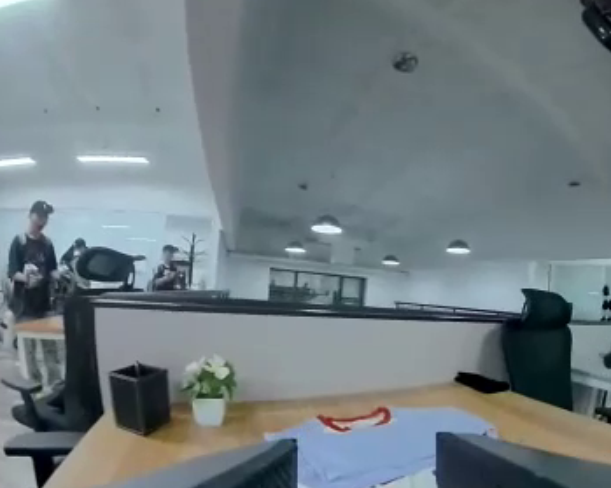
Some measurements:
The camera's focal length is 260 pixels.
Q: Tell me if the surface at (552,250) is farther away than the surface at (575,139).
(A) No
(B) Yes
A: (B)
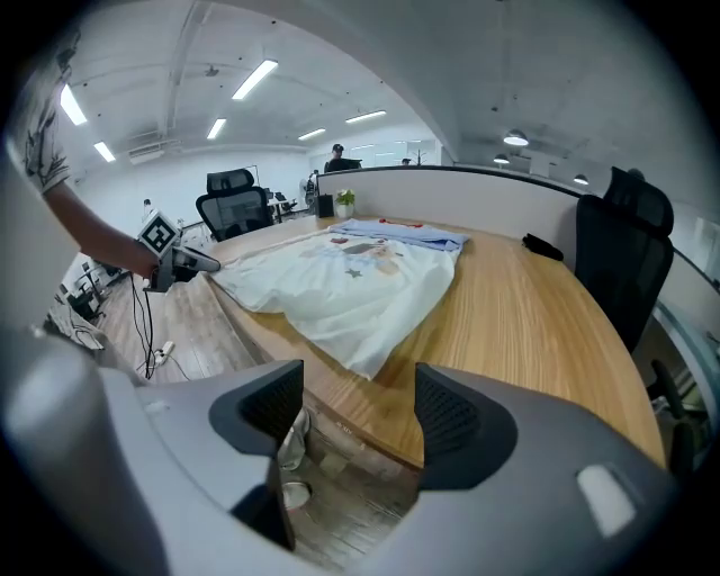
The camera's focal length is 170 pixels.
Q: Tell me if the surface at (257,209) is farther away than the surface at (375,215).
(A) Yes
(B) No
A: (A)
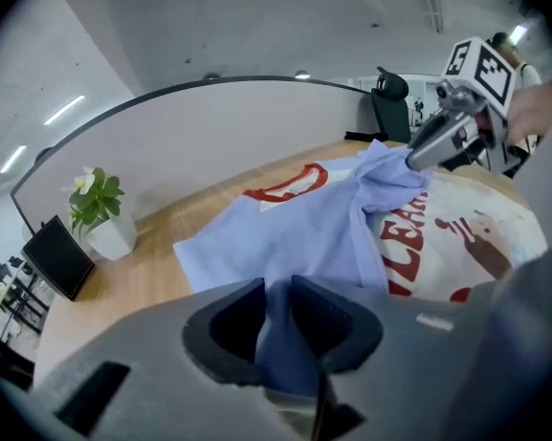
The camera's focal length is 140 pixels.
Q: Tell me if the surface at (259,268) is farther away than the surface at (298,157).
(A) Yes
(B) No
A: (B)
